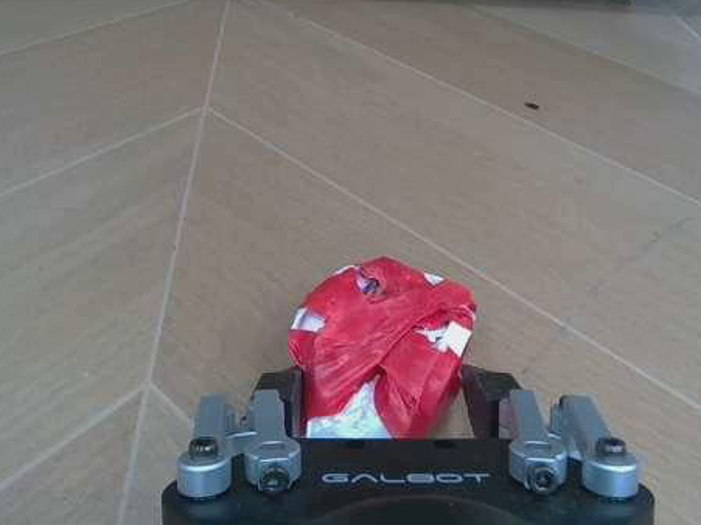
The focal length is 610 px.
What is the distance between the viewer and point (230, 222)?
30.3 cm

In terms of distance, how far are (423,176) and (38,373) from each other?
0.707ft

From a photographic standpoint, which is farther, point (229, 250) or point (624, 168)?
point (624, 168)

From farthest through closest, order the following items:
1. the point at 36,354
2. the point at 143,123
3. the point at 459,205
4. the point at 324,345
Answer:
the point at 143,123 → the point at 459,205 → the point at 36,354 → the point at 324,345

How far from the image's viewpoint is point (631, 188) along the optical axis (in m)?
0.352

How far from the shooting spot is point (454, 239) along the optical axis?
308mm

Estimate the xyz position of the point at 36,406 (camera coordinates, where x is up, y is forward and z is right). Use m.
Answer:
(-0.053, 0.224, -0.115)

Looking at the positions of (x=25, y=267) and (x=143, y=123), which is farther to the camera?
(x=143, y=123)

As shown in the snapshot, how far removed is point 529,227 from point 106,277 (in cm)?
21.0

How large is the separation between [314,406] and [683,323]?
18.6 cm

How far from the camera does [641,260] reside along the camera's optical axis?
30.8 cm

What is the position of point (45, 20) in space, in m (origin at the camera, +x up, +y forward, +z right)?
(0.177, 0.440, -0.223)

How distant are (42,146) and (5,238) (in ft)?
0.242

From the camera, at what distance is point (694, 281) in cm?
30.0

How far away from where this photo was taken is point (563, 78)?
444 millimetres

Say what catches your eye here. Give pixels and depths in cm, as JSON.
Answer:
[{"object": "crumpled red-and-white wrapper", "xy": [381, 364], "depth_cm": 19.7}]

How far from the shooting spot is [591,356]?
0.855 ft

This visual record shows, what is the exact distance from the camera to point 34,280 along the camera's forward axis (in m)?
0.266
